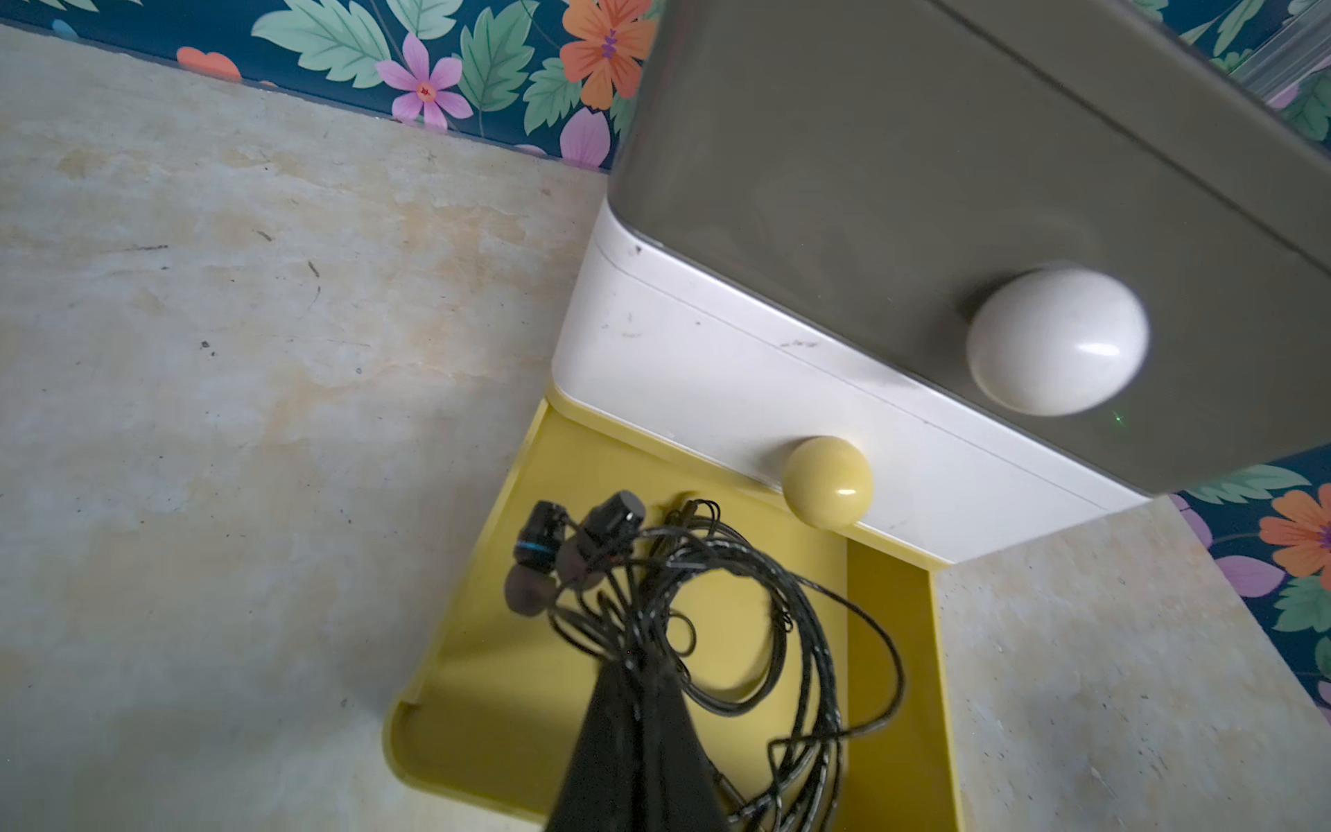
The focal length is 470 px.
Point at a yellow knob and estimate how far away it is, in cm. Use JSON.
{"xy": [825, 478], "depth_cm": 14.6}
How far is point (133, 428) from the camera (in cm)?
18.6
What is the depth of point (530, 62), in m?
0.342
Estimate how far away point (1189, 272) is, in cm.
9.3
